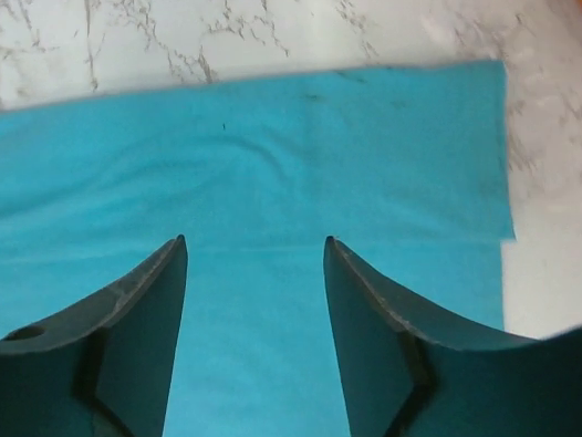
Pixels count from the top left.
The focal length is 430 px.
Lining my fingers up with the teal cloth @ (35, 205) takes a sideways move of 14.9 centimetres to the left.
